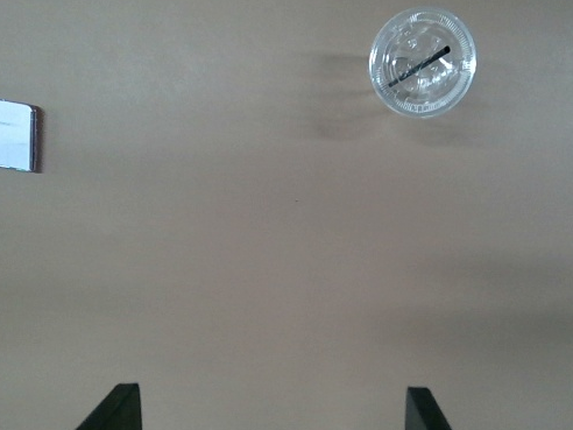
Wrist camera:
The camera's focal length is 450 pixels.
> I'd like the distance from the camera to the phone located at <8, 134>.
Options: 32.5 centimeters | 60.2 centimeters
60.2 centimeters
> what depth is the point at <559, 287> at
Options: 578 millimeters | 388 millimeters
578 millimeters
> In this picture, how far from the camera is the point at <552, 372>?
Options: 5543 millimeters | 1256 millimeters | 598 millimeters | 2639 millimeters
598 millimeters
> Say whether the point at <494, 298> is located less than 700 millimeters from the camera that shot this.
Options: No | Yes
Yes
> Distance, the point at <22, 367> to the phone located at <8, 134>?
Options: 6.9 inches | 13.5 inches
13.5 inches
